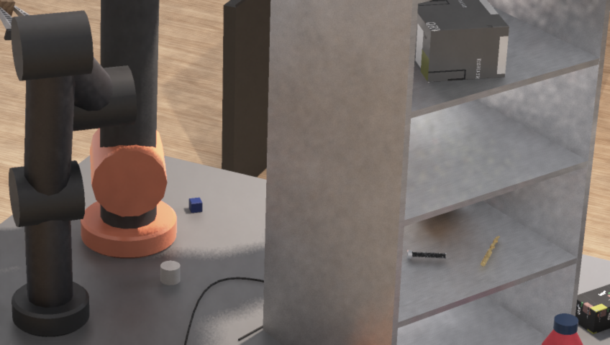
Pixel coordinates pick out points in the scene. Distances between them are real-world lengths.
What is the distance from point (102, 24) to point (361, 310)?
57.7 cm

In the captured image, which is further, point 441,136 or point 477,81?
point 441,136

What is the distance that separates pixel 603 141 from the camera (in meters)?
4.684

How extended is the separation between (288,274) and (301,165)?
0.170 meters

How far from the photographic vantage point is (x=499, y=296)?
2538 mm

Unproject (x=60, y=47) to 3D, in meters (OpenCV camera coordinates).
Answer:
(-0.293, -0.151, 2.200)

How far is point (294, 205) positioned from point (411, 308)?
20.8cm

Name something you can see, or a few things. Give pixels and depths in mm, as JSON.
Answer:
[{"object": "cylinder", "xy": [170, 272], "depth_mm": 2572}, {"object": "block", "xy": [196, 205], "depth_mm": 2769}]

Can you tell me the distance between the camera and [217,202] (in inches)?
110.56

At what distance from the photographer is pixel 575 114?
91.16 inches

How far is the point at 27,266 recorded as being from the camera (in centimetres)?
243.9

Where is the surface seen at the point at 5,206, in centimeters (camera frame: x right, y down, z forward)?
(-69.8, 8.0, 426.9)

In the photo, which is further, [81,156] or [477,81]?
[81,156]

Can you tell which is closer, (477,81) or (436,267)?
(477,81)

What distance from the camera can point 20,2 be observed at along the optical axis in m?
5.410

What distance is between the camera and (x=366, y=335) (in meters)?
2.273

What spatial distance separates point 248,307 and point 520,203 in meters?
0.402

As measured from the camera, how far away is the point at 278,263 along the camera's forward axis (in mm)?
2405
